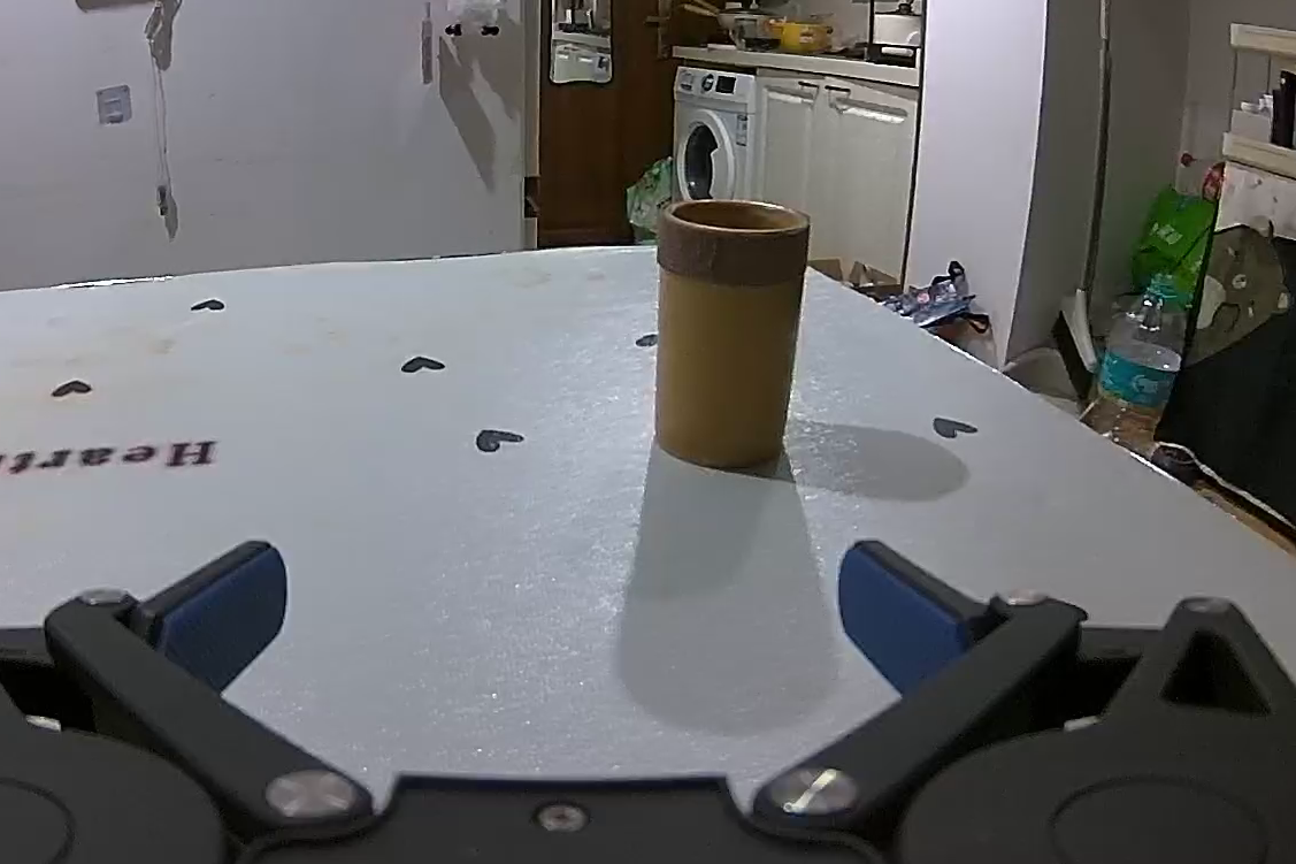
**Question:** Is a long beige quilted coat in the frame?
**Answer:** no

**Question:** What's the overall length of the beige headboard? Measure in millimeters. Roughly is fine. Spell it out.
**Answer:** not in frame

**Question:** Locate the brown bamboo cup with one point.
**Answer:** [733, 335]

